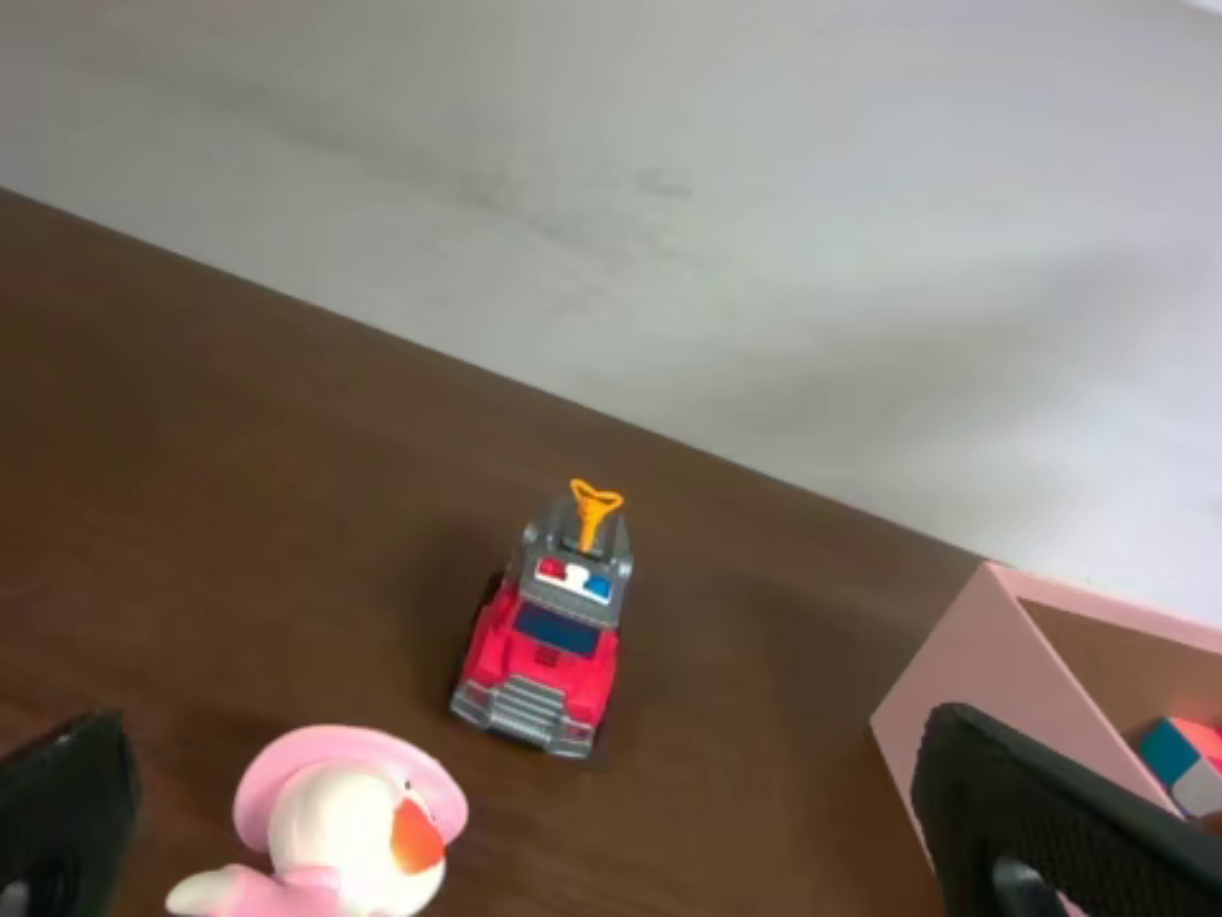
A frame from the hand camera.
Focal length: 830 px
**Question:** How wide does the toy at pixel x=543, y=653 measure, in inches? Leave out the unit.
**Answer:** 2.0

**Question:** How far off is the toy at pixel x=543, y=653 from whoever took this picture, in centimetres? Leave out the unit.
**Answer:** 31.1

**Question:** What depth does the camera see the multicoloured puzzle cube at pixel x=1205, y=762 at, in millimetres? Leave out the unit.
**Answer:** 365

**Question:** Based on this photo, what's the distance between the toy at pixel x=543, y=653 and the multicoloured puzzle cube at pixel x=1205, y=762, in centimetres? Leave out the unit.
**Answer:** 30.7

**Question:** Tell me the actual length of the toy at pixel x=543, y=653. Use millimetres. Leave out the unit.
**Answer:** 107

